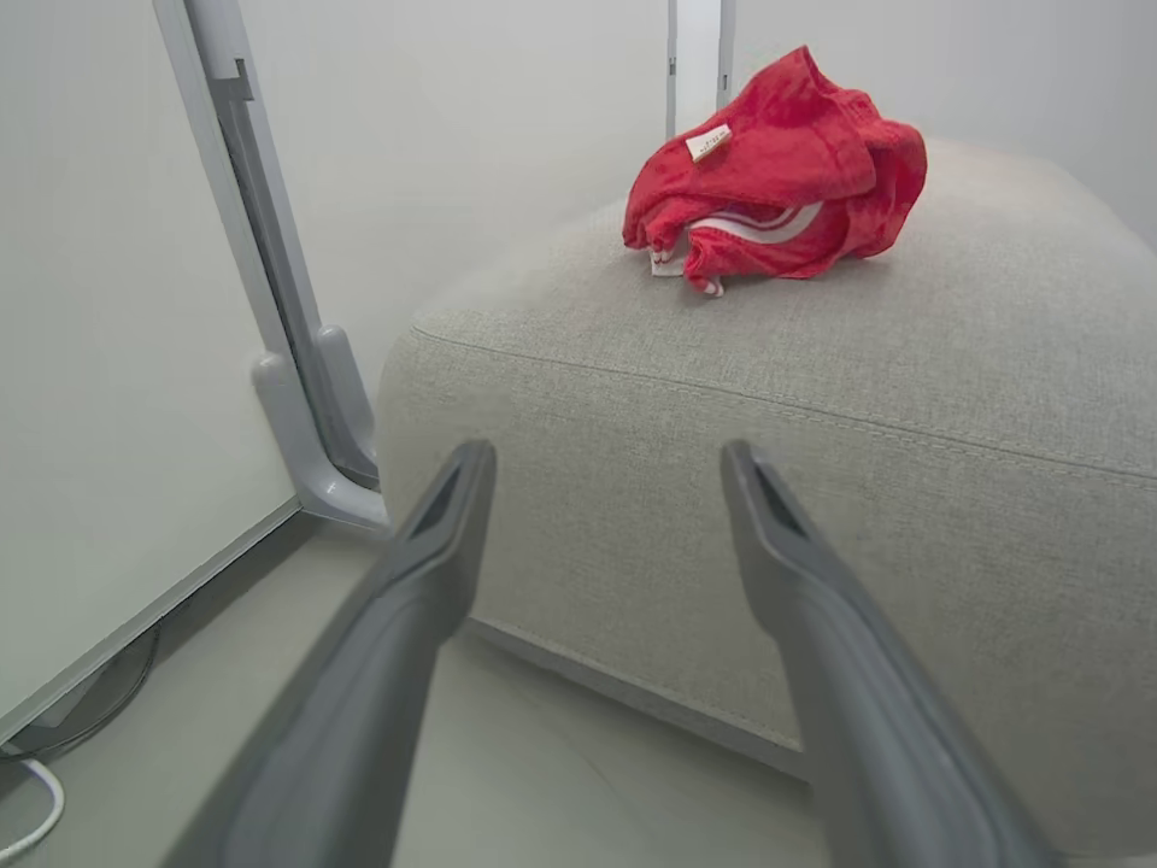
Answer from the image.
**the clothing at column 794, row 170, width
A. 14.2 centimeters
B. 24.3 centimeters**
A. 14.2 centimeters

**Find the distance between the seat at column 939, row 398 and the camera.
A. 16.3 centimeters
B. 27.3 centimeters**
B. 27.3 centimeters

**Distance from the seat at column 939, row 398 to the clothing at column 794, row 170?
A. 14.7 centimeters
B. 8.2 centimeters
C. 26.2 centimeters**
A. 14.7 centimeters

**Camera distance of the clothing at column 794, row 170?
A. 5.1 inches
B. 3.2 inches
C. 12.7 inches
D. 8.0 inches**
C. 12.7 inches

